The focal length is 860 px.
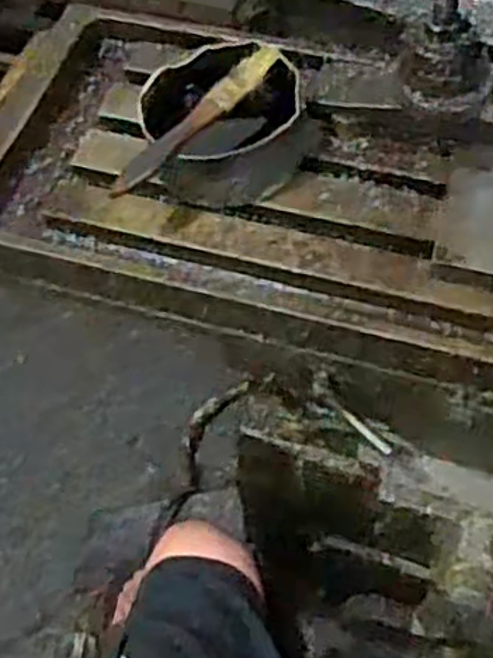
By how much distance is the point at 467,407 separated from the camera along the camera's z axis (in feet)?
1.880

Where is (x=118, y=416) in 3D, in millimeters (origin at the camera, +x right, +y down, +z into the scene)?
(-209, 137, 1465)

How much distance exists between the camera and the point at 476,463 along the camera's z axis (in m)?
0.668

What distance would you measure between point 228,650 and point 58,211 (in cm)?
32.8

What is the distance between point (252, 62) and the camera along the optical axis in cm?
56.9

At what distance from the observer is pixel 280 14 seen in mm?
694

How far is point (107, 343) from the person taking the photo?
1.524m

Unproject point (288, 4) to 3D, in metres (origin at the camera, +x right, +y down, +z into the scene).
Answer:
(0.036, -0.272, 0.689)

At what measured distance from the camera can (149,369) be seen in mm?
1486

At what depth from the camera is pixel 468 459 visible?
0.668 metres

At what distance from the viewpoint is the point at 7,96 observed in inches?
25.77

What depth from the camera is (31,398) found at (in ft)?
4.967

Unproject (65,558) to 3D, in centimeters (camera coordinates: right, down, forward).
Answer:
(-27.0, 33.6, 136.7)
